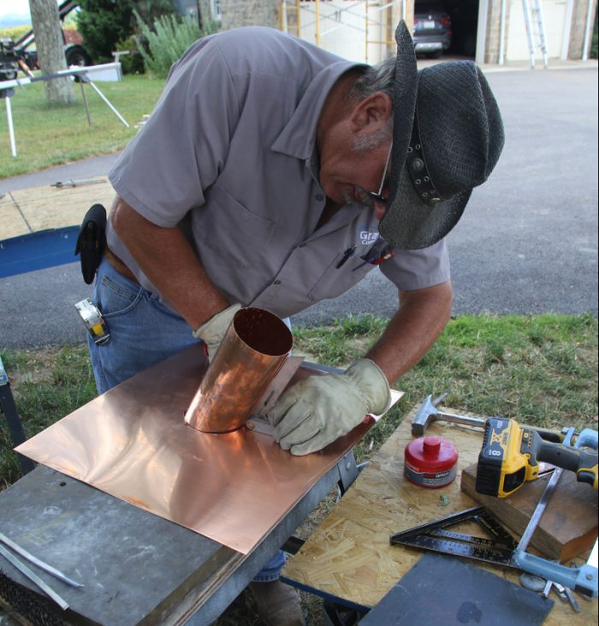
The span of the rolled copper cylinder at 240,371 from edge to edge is 0.09 meters.
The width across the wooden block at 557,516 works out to 0.11 meters.
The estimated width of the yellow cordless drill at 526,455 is 0.07 meters.
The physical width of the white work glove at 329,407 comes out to 0.10 meters.
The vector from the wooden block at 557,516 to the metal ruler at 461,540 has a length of 0.14 meters.
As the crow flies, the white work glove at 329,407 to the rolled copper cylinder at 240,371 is 0.16 meters.
